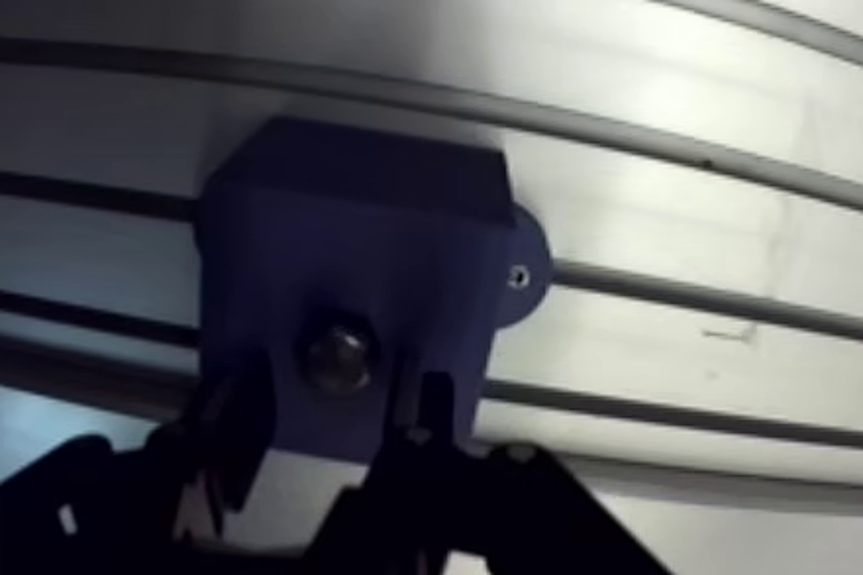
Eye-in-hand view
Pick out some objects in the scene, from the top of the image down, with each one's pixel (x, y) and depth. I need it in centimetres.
black plastic part: [334, 252]; 17.2 cm
metal bolt: [338, 360]; 17.5 cm

